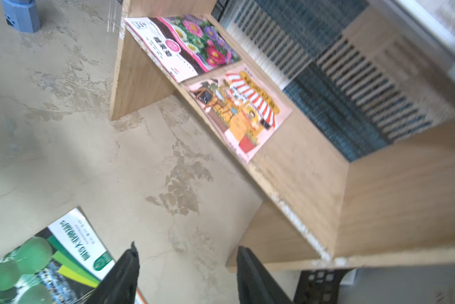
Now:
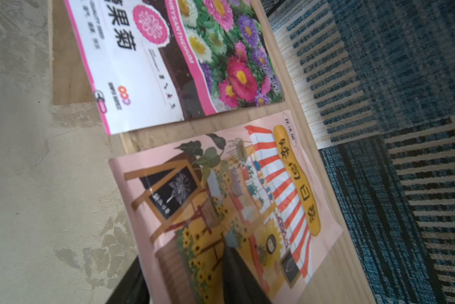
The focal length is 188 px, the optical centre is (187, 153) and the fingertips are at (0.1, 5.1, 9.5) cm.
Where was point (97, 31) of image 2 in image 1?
[159, 53]
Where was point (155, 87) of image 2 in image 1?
[184, 65]
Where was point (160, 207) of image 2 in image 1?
[202, 100]
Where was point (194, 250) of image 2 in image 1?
[220, 112]
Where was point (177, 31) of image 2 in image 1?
[181, 44]
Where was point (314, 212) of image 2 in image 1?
[273, 104]
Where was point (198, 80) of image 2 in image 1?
[197, 60]
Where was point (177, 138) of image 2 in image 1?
[198, 81]
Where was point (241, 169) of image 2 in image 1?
[228, 89]
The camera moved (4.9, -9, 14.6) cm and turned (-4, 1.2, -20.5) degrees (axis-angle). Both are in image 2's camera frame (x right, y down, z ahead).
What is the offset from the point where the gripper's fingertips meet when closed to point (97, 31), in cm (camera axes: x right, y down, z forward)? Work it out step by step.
In image 1: (159, 53)
Lens distortion: small
With the camera's turn undone = (159, 53) rotated by (4, -1.2, 20.5) degrees = (195, 31)
Parallax in x = 195 - 97 = 98 px
Pixels from centre = 195 - 187 = 8 px
Depth = (focal length * move right - pixels from centre * move ahead) / parallax = (188 * 4.9 - 8 * 14.6) / 98 = (921.2 - 116.8) / 98 = 804.4 / 98 = 8.2 cm
Right of the camera: about -4.0 cm
Down from the camera: about -5.0 cm
Offset = (right, down, depth) - fingertips = (-4.0, -5.0, 8.2) - (0.1, 5.1, 9.5) = (-4.1, -10.1, -1.3) cm
Between the fingers? no
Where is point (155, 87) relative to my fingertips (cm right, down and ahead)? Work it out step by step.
In image 1: (184, 65)
Lens distortion: small, but non-square pixels can throw off triangulation
Estimated depth: about 9.9 cm
Right of the camera: about -1.7 cm
Down from the camera: about -3.2 cm
Offset = (right, down, depth) - fingertips = (-1.7, -3.2, 9.9) - (0.1, 5.1, 9.5) = (-1.8, -8.3, 0.4) cm
Between the fingers? no
